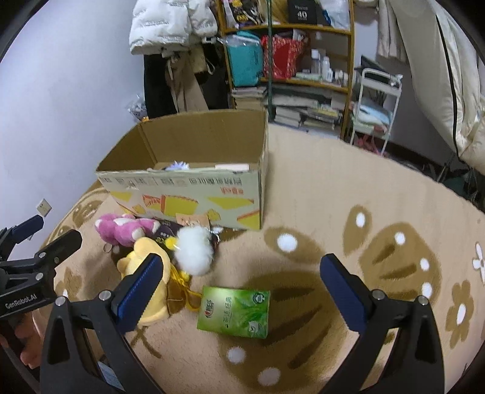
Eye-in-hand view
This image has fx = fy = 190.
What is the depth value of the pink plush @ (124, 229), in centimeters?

About 22.2 centimeters.

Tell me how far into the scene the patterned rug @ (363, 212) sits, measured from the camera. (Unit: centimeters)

About 25.5 centimeters.

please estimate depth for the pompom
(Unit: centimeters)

About 19.9 centimeters.

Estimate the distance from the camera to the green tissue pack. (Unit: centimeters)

About 16.7 centimeters.

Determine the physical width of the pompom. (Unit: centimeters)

About 4.4 centimeters.

